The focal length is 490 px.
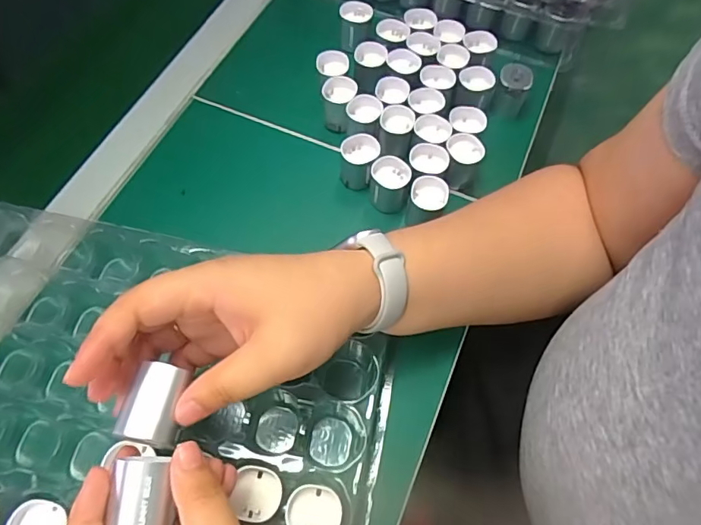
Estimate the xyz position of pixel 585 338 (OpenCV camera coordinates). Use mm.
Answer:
(115, 37, 241)

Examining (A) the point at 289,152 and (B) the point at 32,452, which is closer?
(B) the point at 32,452

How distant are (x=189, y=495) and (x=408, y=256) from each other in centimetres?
16.2

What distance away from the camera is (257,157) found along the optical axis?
53.9 centimetres

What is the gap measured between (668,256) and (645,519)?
11.0cm

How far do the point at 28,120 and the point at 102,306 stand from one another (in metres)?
1.018

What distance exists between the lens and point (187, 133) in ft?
1.696

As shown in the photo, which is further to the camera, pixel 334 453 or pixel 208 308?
pixel 334 453

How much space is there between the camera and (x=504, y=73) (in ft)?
1.398

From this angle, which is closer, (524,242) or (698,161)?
(698,161)

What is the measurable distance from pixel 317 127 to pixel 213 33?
0.172 m

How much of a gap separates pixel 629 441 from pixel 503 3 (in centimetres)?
42.4

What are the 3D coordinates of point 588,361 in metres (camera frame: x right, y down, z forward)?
(0.113, 0.047, 0.233)

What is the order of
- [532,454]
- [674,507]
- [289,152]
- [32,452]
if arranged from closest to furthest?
1. [674,507]
2. [532,454]
3. [32,452]
4. [289,152]

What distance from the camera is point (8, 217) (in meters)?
0.356

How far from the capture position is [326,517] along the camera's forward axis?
0.280 m

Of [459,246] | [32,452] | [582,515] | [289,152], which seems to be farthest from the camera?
[289,152]

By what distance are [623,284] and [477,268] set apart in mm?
81

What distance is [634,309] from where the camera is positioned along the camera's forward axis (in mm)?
225

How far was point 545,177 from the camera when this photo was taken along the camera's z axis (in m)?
0.357

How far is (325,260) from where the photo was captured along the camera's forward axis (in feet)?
0.872

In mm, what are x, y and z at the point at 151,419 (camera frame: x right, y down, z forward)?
(-94, 74, 233)

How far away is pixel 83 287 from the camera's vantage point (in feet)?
1.153
